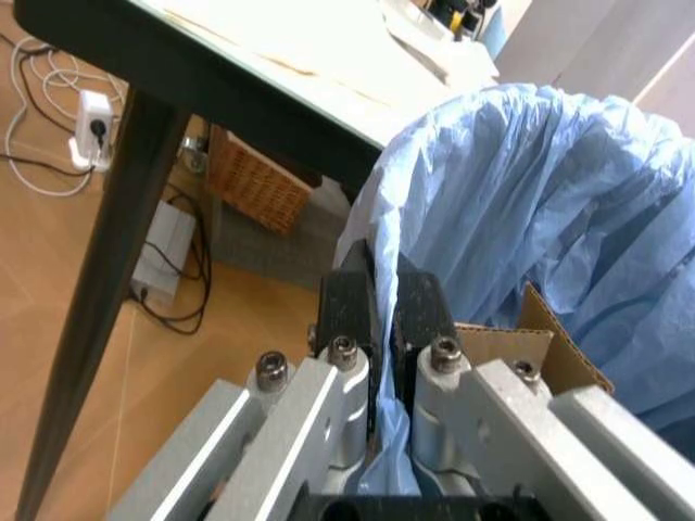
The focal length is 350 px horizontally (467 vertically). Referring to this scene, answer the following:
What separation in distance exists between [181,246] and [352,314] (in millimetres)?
1031

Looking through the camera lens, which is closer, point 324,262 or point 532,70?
point 324,262

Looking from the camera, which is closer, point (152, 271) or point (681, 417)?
point (681, 417)

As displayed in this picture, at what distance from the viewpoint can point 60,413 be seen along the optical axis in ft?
1.387

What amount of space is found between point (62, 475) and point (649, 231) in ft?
2.903

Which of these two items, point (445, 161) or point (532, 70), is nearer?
point (445, 161)

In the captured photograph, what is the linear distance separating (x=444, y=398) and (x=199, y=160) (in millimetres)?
1319

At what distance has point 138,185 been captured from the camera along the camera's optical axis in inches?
12.19

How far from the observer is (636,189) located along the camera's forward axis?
0.177 meters

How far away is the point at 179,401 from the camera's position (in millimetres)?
837

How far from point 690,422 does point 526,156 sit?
13.7cm

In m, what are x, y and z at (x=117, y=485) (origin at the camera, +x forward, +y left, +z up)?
(0.684, 0.447, -0.331)

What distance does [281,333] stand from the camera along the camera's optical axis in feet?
3.672

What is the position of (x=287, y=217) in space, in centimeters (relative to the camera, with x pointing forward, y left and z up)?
(113.9, 18.6, 10.7)

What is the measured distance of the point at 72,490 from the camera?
0.645 metres

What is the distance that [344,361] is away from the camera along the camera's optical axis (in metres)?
0.087

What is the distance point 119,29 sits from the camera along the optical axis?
0.666ft

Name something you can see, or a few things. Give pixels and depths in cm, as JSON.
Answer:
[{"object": "crinkled light-blue bag", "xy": [543, 183], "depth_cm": 18.6}, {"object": "black table leg", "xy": [99, 282], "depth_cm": 35.1}]
